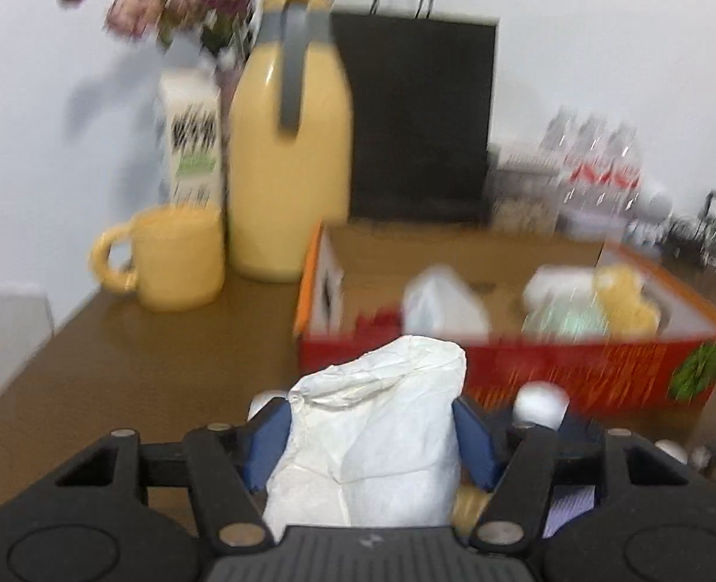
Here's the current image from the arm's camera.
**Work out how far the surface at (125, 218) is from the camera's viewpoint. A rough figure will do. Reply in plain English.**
From where the picture was taken, the surface at (125, 218) is about 70 centimeters away.

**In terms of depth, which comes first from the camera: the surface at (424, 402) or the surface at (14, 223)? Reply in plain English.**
Looking at the surface at (424, 402) and the surface at (14, 223), what sits nearer the lens is the surface at (424, 402).

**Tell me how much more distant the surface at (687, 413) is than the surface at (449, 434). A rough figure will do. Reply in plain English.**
The extra depth of the surface at (687, 413) over the surface at (449, 434) is 13 centimeters.

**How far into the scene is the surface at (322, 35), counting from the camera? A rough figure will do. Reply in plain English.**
The scene depth at the surface at (322, 35) is 41 centimeters.

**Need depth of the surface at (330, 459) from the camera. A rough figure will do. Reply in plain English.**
Along the camera's viewing axis, the surface at (330, 459) is 13 centimeters out.

